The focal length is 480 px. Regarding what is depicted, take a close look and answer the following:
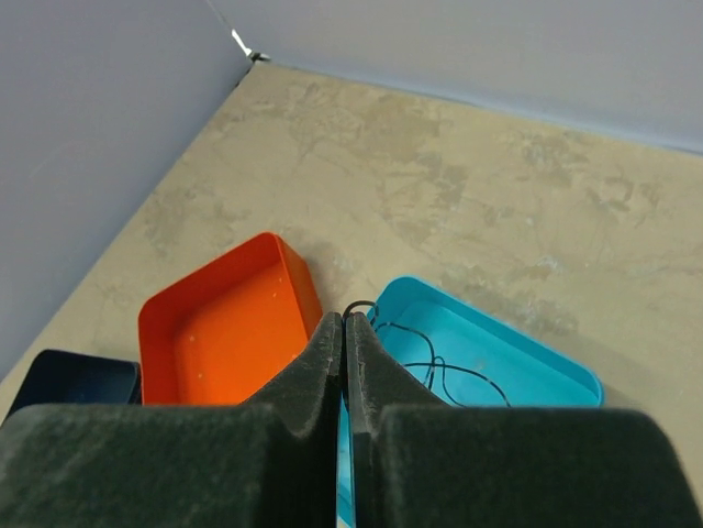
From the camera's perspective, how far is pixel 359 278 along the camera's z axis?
0.491 m

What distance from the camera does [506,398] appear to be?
0.378m

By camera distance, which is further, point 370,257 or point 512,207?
point 370,257

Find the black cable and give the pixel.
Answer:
(442, 365)

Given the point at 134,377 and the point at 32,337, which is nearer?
the point at 134,377

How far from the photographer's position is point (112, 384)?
22.02 inches

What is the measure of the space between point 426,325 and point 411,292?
0.118 ft

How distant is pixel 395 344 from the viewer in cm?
43.7

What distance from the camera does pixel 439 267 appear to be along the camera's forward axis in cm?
45.9

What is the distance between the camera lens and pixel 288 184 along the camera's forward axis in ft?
1.967

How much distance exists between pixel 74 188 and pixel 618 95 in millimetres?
690

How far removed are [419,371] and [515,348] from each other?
84 millimetres

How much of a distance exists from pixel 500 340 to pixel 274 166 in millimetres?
373

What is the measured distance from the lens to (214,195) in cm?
65.0

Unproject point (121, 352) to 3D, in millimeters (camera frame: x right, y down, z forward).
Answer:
(-285, 109, 584)

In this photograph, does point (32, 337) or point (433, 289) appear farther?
point (32, 337)

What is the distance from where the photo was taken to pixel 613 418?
0.034 metres

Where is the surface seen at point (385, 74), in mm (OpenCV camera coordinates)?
(42, -238, 603)
